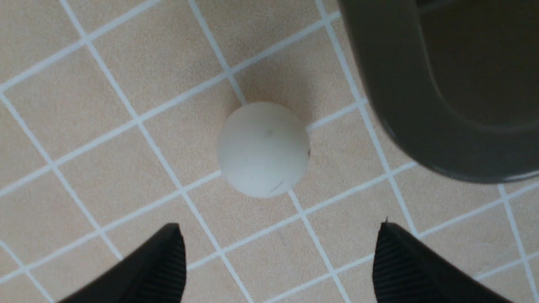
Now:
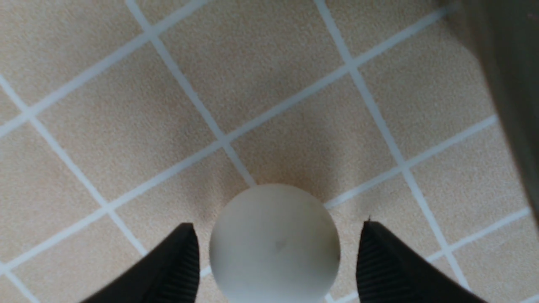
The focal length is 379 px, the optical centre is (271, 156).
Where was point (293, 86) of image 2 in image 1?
[282, 34]
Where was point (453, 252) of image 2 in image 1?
[395, 174]
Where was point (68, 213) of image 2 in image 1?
[107, 121]
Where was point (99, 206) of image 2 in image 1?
[131, 118]
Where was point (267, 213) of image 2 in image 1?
[257, 115]
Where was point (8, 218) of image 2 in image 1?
[60, 122]
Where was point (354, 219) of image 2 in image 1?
[322, 142]
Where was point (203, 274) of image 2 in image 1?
[205, 179]
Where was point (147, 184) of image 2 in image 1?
[169, 102]
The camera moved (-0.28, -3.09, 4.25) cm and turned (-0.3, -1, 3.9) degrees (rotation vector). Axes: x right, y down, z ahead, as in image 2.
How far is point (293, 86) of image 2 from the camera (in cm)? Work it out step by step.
Match in image 1: (282, 34)
Lens distortion: small
Corrected for the turn = (282, 34) rotated by (0.3, 1, -3.9) degrees = (280, 31)
Parallax in y = 31 - 86 = -55 px
Pixels from centre = 31 - 156 = -125 px
Depth = (focal length * move down - pixels from centre * move ahead) / parallax = (379 * (-3.09) - (-125) * 4.25) / (-55) = (-1171.11 - (-531.25)) / (-55) = -639.86 / (-55) = 11.6 cm
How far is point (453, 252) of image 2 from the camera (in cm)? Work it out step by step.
Match in image 1: (395, 174)
Lens distortion: small
Corrected for the turn = (395, 174) rotated by (0.3, 1, -3.9) degrees = (403, 163)
Parallax in y = 163 - 252 = -89 px
Pixels from centre = 163 - 156 = 7 px
Depth = (focal length * move down - pixels from centre * move ahead) / parallax = (379 * (-3.09) - 7 * 4.25) / (-89) = (-1171.11 - 29.75) / (-89) = -1200.86 / (-89) = 13.5 cm
